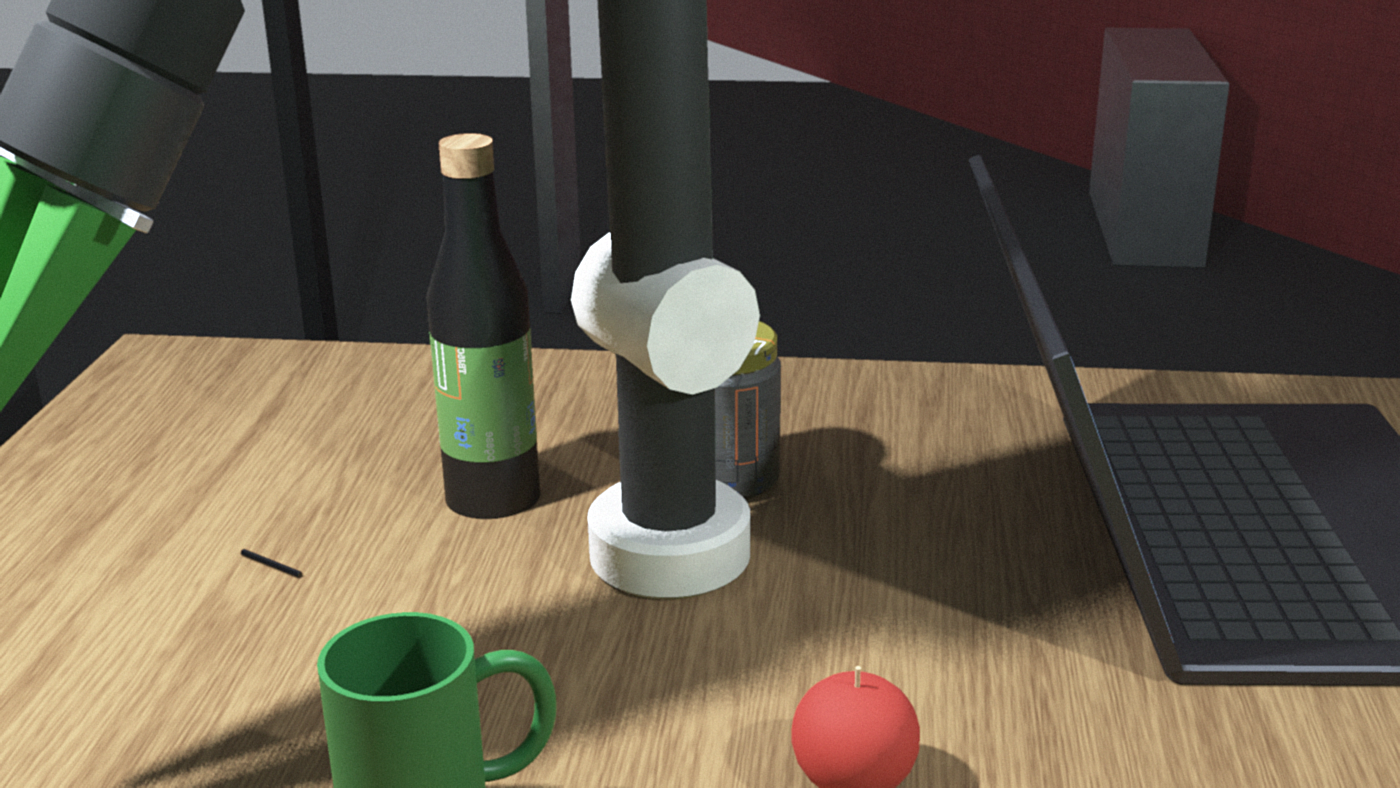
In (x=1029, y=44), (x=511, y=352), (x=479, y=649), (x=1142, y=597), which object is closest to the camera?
(x=1142, y=597)

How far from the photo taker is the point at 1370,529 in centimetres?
94.0

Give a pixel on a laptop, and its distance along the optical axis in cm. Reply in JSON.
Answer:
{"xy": [1239, 519], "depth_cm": 95.1}

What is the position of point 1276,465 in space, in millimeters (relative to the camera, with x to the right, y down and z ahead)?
(364, 45, 1011)

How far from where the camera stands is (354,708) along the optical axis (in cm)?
66.3

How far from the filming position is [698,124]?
81.1 centimetres

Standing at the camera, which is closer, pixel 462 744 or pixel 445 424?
pixel 462 744

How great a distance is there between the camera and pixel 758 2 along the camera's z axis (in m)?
5.516

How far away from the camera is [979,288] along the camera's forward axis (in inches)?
142.34

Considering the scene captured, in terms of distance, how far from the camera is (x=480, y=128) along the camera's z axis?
4.835 meters

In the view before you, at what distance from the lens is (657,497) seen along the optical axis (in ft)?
2.934

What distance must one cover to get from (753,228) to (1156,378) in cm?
287.1

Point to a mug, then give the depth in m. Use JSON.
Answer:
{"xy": [422, 721], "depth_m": 0.667}

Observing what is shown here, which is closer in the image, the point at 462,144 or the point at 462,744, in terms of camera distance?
the point at 462,744

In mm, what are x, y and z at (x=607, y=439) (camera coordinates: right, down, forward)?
(-63, 31, 1084)

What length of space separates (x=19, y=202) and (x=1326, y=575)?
696 millimetres

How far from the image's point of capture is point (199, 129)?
15.953 feet

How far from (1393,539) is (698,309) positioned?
0.433m

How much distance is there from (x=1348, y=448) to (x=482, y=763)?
619mm
